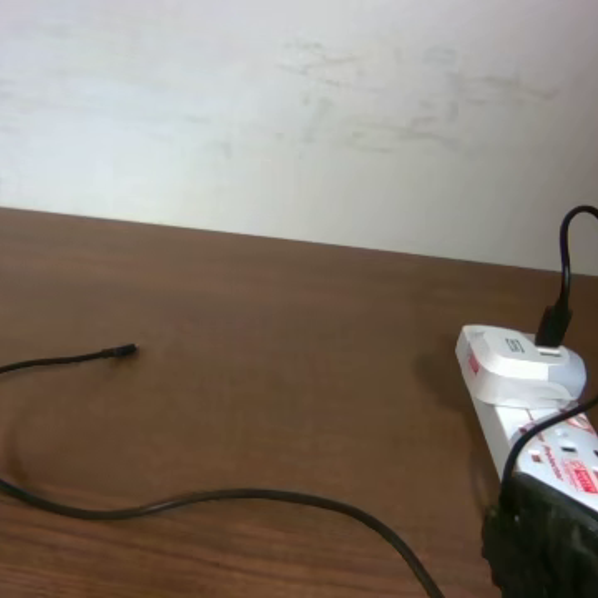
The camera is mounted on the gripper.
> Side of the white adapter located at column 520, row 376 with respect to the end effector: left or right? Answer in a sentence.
In the photo, the white adapter located at column 520, row 376 is found to the right of the gripper.
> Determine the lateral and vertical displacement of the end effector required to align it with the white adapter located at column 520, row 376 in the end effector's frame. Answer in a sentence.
Aligning the claw with the white adapter located at column 520, row 376 in gripper coordinates takes 17.3 centimeters to the right and 11.3 centimeters down.
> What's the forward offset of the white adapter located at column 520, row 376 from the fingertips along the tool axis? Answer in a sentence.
The gripper's remaining advance to be level with the white adapter located at column 520, row 376 is 21.5 centimeters.
